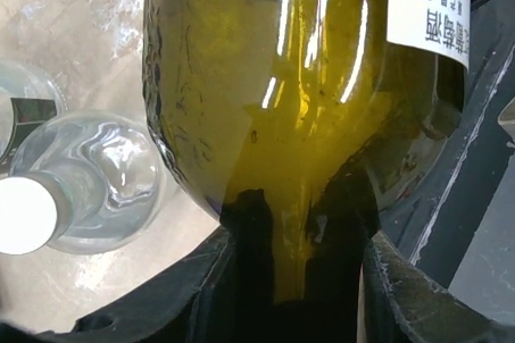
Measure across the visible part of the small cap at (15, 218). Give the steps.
Physical span ~ 3.1 cm
Edges: (15, 177), (15, 253)
Span in pixels = 253 - 177 = 76 px
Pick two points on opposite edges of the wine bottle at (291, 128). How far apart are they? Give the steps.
Physical span ~ 6.7 cm
Edges: (151, 128), (454, 128)
Span in pixels = 454 - 151 = 303 px
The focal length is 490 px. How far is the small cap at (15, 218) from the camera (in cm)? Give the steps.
Depth = focal length * physical span / span in pixels = 490 * 3.1 / 76 = 20.0 cm
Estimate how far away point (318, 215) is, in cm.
9.9
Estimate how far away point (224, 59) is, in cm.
9.0
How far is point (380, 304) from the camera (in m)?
0.082
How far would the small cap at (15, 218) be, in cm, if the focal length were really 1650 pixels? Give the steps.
Depth = focal length * physical span / span in pixels = 1650 * 3.1 / 76 = 67.3 cm
